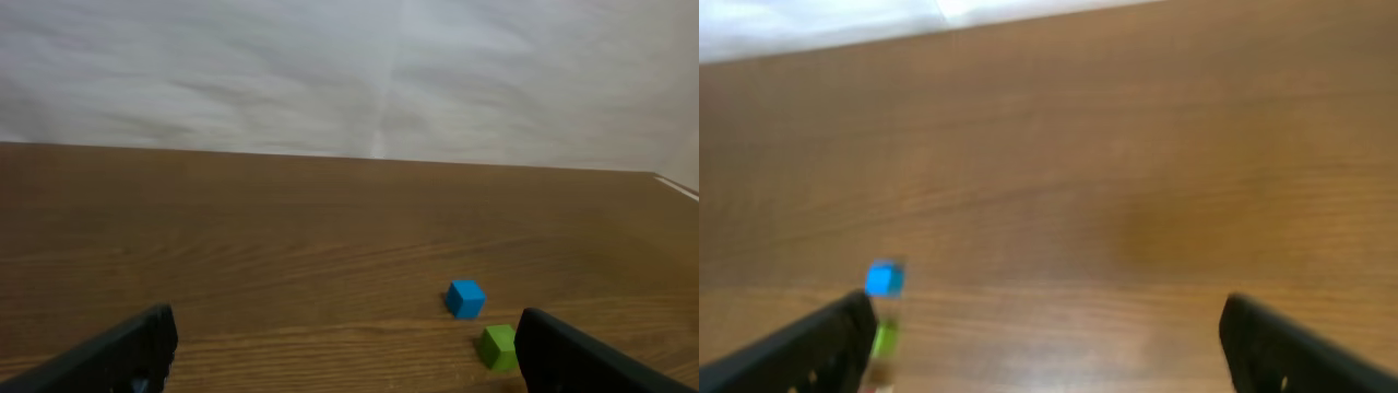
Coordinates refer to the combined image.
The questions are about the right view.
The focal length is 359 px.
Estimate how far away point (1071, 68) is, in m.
0.456
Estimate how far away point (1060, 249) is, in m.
0.376
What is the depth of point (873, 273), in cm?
37.5
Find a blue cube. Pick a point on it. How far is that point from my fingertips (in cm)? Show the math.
Where the fingertips would meet: pixel (1048, 310), depth ~ 9.9 cm
Blue cube: pixel (884, 278), depth ~ 37.2 cm
Forward = object depth - fingertip depth = 37.2 - 9.9 = 27.3 cm
Right of the fingertips ~ -17.0 cm
Down from the fingertips ~ 5.0 cm
Straight-line distance = sqrt(forward**2 + right**2 + down**2) = sqrt(27.3**2 + (-17.0)**2 + 5.0**2) = 32.5 cm
